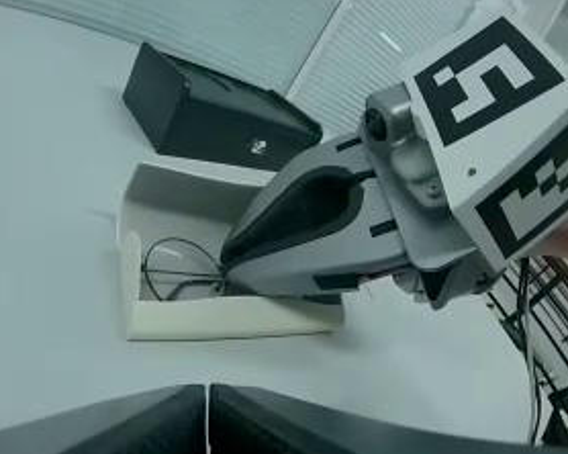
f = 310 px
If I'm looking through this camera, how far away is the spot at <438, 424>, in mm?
239 mm, roughly.
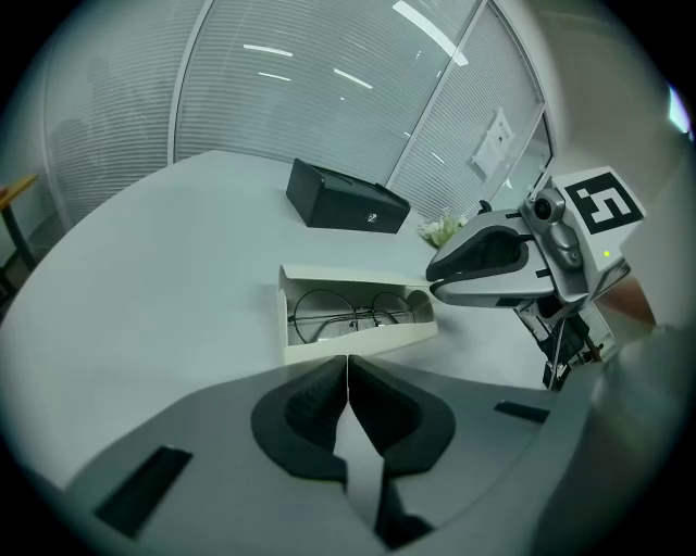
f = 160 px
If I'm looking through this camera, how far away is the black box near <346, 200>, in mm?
258 mm, roughly.
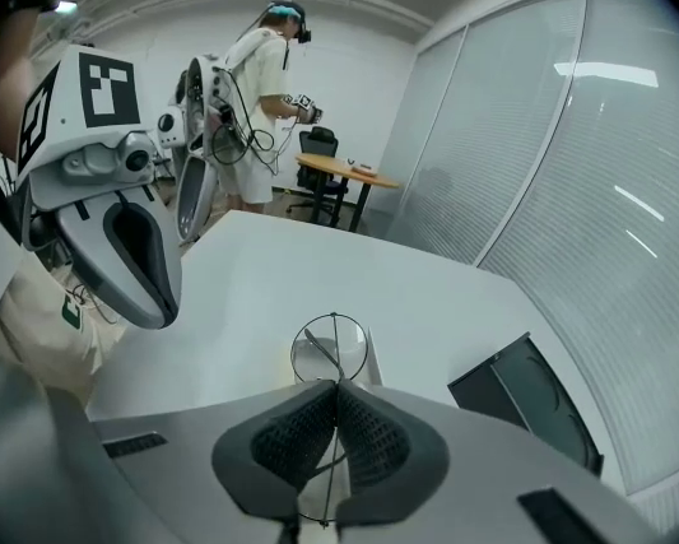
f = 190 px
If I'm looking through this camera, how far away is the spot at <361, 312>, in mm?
287 mm, roughly.
